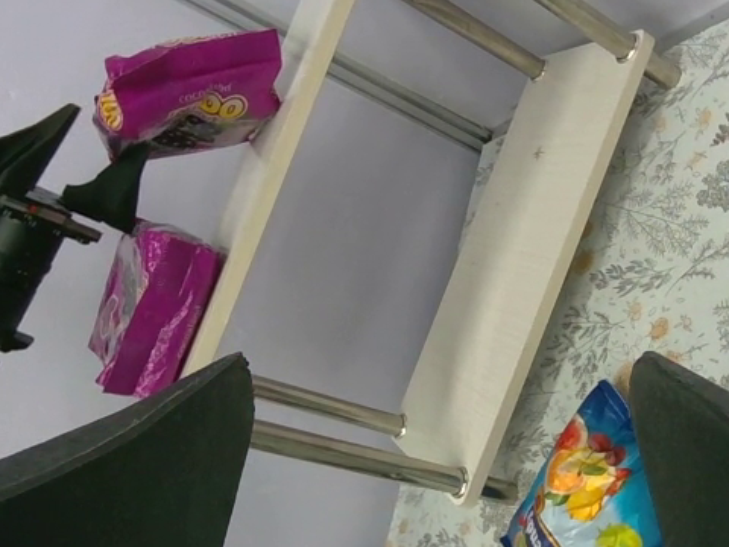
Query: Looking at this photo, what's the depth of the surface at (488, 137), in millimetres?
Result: 1014 millimetres.
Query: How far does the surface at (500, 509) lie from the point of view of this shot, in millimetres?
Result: 662 millimetres.
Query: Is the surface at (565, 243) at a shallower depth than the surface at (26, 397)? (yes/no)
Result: Yes.
